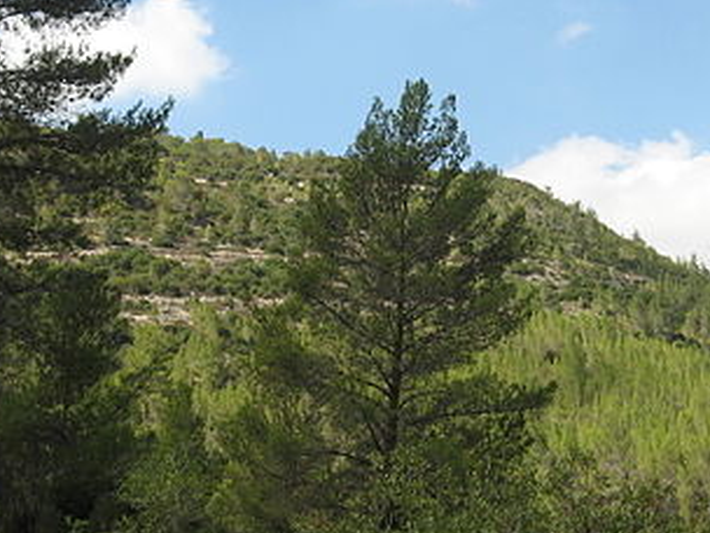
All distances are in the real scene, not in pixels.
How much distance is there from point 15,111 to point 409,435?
8888 mm

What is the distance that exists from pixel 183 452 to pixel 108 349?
2.86 metres

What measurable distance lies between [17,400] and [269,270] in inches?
1705

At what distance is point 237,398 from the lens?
39462 mm

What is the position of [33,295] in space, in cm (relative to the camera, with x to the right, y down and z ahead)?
(-471, 41, 1453)

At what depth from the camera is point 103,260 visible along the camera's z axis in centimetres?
5425

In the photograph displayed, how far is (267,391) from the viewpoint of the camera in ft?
62.1

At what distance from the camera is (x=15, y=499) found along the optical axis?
49.9 ft

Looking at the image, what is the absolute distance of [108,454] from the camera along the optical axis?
16327 mm

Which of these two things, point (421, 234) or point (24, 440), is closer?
point (24, 440)

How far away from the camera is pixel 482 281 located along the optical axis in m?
18.8

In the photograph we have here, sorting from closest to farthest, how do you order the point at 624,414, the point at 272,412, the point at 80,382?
the point at 80,382 < the point at 272,412 < the point at 624,414

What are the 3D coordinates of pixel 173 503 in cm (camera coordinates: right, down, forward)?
(-238, 313, 1317)

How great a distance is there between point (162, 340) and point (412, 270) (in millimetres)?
29466

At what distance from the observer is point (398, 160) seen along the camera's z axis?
18.7 meters

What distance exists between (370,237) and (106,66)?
21.3 feet

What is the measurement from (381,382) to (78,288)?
22.4 feet

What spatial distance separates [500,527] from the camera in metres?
8.47

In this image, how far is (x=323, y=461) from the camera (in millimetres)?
18454

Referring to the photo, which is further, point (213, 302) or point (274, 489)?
point (213, 302)

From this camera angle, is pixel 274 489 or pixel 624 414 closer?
pixel 274 489

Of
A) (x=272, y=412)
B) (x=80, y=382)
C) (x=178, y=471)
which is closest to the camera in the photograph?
(x=178, y=471)

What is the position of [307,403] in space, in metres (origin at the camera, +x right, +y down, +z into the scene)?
(-0.91, 2.65, 19.11)
